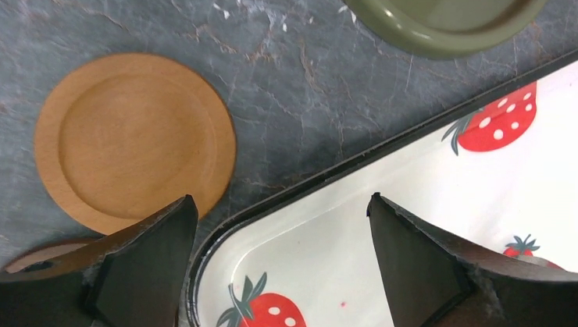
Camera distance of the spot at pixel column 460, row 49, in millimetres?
197 millimetres or so.
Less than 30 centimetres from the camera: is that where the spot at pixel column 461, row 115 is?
yes
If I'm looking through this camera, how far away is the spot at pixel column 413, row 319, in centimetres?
The spot at pixel column 413, row 319 sits about 9.9 centimetres away.
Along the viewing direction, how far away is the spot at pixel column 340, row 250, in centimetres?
Maybe 19.8 centimetres.
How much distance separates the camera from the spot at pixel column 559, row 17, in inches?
Approximately 9.2 inches.
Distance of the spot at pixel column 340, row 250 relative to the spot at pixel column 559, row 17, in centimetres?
Estimated: 22.2 centimetres.
